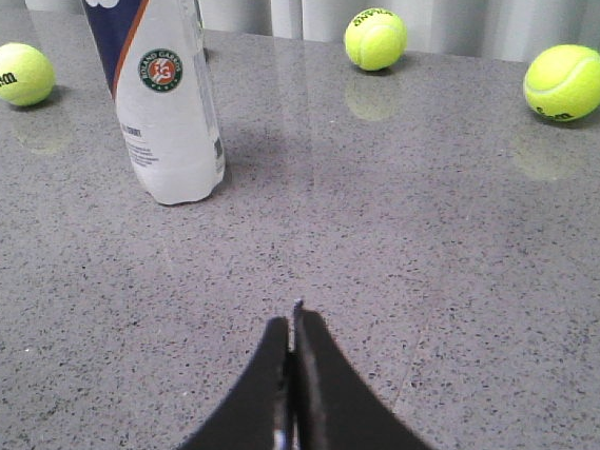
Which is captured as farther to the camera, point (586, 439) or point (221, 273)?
point (221, 273)

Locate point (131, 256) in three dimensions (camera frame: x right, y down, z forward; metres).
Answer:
(-0.123, 0.023, 0.377)

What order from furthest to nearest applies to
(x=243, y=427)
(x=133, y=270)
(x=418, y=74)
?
(x=418, y=74), (x=133, y=270), (x=243, y=427)

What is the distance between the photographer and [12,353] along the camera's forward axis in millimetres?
315

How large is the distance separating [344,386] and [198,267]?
0.956 feet

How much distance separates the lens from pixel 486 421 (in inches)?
10.55

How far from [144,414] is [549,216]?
0.304 metres

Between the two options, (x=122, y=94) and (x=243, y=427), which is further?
(x=122, y=94)

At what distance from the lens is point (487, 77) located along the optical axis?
1.868 ft

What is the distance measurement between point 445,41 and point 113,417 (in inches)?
21.62

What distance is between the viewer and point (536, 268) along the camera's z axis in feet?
1.139

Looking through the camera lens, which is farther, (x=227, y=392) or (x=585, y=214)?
(x=585, y=214)

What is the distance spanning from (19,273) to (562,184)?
1.354 ft

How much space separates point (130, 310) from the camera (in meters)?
0.337

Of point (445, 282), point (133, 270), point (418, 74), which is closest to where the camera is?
point (445, 282)

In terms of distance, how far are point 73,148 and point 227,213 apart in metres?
0.201

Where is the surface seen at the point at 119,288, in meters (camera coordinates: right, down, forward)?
(-0.123, 0.043, 0.353)

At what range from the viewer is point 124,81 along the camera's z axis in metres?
0.344

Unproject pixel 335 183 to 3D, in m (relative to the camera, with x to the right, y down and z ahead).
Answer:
(0.030, -0.034, 0.433)

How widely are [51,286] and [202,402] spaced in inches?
5.93

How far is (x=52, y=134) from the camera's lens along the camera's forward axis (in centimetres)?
52.8

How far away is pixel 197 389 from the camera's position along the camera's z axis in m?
0.289

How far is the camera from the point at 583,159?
43.9cm
